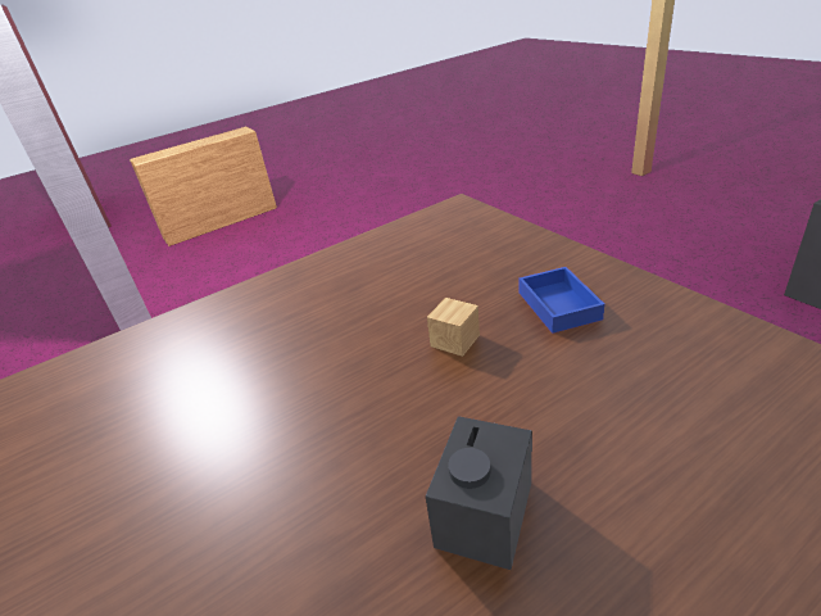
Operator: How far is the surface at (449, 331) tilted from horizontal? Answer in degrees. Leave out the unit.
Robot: 90
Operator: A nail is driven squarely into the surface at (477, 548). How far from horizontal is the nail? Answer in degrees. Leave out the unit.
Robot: 0
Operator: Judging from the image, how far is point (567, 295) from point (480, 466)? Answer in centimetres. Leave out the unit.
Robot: 37
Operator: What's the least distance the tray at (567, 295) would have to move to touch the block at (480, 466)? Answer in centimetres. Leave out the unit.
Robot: 22
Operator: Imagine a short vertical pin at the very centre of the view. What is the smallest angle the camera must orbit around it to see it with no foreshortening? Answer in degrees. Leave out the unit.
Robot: 34
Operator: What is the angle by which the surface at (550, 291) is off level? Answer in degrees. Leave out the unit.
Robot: 2
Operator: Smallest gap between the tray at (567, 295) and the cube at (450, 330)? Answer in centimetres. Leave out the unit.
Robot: 8
